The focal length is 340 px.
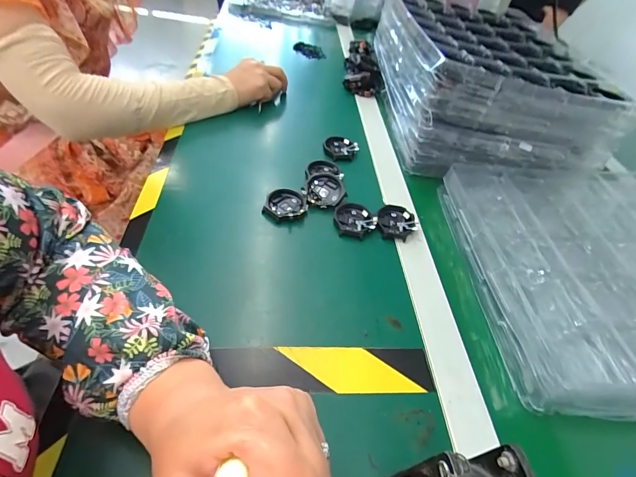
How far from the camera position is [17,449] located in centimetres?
16.7

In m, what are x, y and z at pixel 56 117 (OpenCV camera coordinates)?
(-0.324, -0.150, 0.418)

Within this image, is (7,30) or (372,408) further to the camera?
(7,30)

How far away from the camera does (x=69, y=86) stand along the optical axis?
1.341 ft

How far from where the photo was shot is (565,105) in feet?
1.51

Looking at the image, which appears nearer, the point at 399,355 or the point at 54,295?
the point at 54,295

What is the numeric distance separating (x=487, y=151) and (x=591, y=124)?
14.4 cm

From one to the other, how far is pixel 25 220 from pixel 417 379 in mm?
321

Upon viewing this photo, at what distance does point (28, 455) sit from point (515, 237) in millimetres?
472

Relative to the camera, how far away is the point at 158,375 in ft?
0.66

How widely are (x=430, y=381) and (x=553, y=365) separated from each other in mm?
104

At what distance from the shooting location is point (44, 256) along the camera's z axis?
23.2 centimetres

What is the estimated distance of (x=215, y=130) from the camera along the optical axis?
0.56 m

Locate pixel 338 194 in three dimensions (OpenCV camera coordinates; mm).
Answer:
(27, -58, 439)

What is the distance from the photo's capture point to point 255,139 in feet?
1.98

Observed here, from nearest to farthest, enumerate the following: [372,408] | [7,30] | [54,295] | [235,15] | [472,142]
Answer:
[54,295]
[372,408]
[7,30]
[472,142]
[235,15]

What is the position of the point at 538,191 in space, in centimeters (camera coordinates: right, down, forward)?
(33.0, -7.0, 50.5)

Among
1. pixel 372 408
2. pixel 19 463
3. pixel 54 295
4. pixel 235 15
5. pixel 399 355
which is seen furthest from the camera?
pixel 235 15

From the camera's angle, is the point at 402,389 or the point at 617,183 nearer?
the point at 402,389

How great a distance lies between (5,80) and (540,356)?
639 millimetres

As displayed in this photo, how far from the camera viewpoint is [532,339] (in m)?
0.31

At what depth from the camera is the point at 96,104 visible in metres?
0.41

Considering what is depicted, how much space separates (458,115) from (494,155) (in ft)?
0.31
